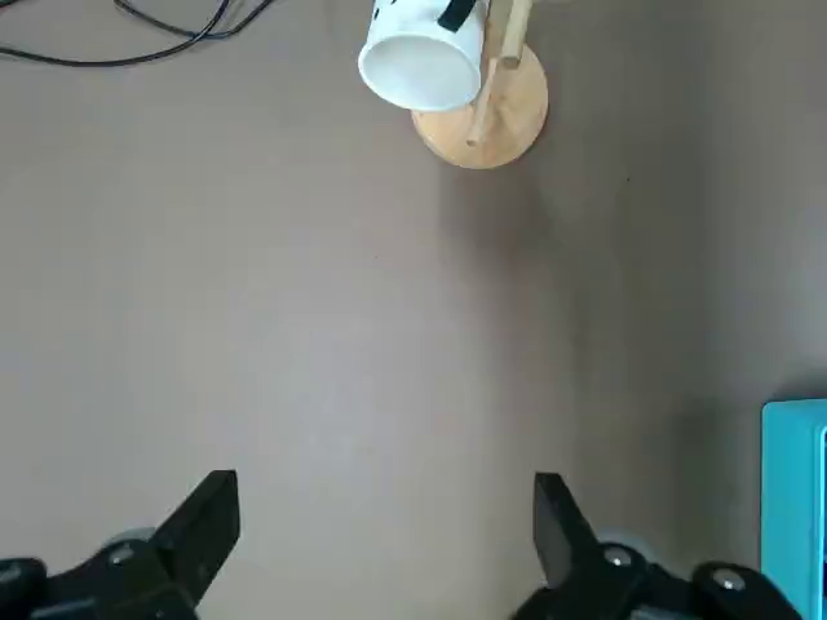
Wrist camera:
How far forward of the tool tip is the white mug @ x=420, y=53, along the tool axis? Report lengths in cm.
Around 22.8 centimeters
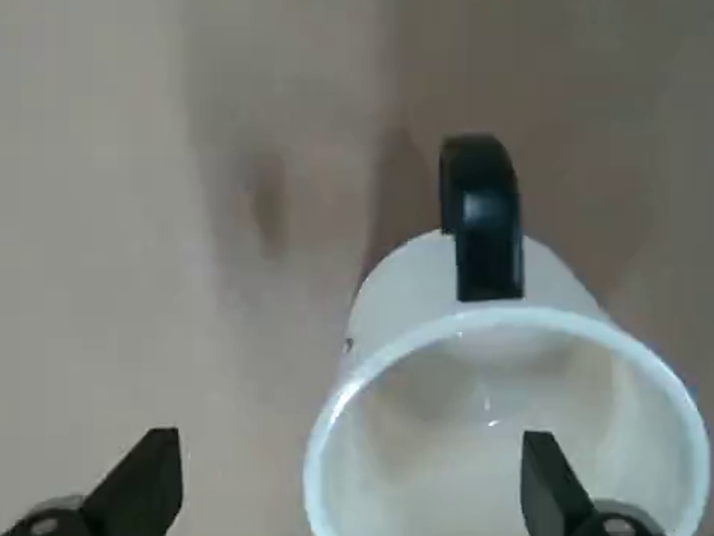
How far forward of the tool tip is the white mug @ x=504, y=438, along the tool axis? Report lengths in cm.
Around 5.5 centimeters
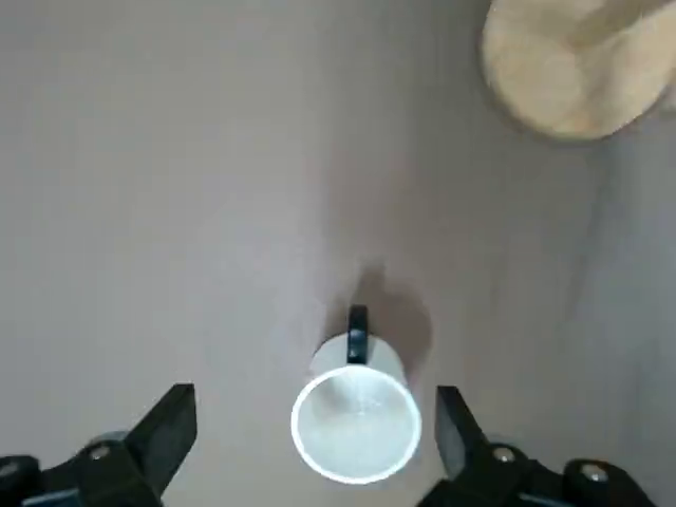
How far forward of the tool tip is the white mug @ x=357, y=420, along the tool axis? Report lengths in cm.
Around 18.5 centimeters
